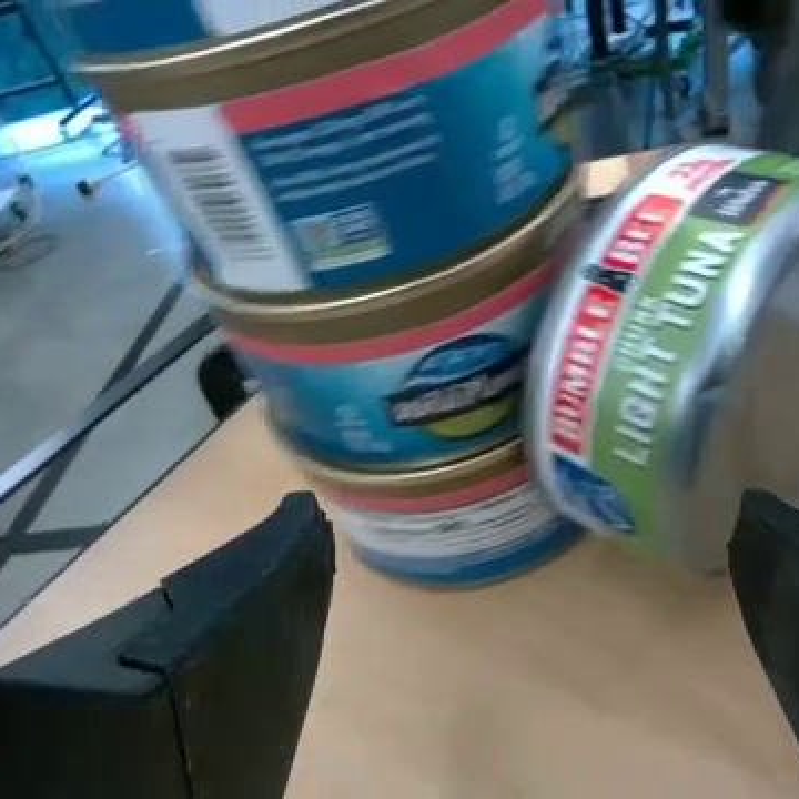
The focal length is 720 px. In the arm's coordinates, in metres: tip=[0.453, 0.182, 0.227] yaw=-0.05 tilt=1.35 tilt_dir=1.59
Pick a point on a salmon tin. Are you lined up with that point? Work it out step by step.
Salmon tin: pixel (385, 367)
Where the gripper would land, going straight down: (598, 726)
Error right in the image ≈ -0.021 m
Error up in the image ≈ 0.031 m
Image right, in the arm's axes = (cos(yaw), sin(yaw)) = (cos(-0.05), sin(-0.05)) = (0.999, -0.050)
Image up, in the arm's axes = (-sin(yaw), cos(yaw)) = (0.050, 0.999)
Move = error right × image right + error up × image up = -0.021 × (0.999, -0.050) + 0.031 × (0.050, 0.999) = (-0.019, 0.032) m
Goal = tip + move = (0.453, 0.182) + (-0.019, 0.032) = (0.434, 0.214) m
Length of the move = √((-0.019)² + 0.032²) = 0.037 m
Lined up (within 0.02 m)? 0.037 ≥ 0.02, so no
